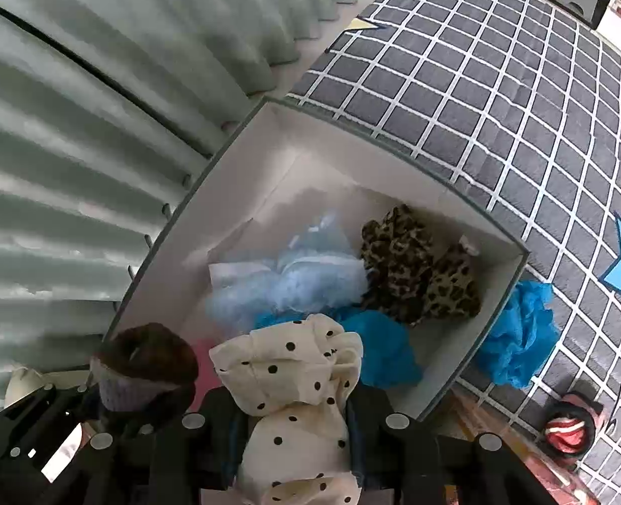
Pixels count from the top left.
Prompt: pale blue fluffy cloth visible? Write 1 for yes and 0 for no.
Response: 1

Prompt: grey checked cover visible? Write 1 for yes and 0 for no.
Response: 1

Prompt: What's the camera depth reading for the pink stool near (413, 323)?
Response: I can't tell, because I don't see any pink stool.

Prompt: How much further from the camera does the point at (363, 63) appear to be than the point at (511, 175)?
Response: About 49 mm

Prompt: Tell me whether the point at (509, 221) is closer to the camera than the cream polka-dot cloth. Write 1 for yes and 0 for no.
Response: 0

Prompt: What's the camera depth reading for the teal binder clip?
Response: I can't answer that: there isn't a teal binder clip in the photo.

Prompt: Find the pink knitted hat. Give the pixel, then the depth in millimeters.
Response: I don't see a pink knitted hat.

